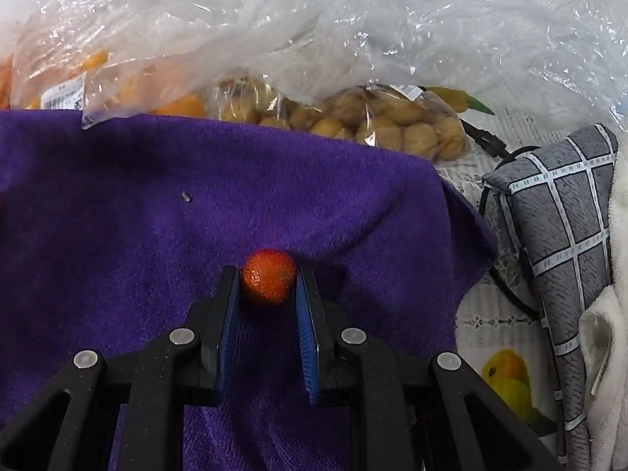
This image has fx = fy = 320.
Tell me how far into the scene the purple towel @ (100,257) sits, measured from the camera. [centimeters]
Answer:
14.4 cm
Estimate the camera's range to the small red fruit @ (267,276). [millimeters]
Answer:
110 mm
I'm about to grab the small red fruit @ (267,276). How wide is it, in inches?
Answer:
0.7 in
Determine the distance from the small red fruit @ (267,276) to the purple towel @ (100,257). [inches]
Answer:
3.6 in
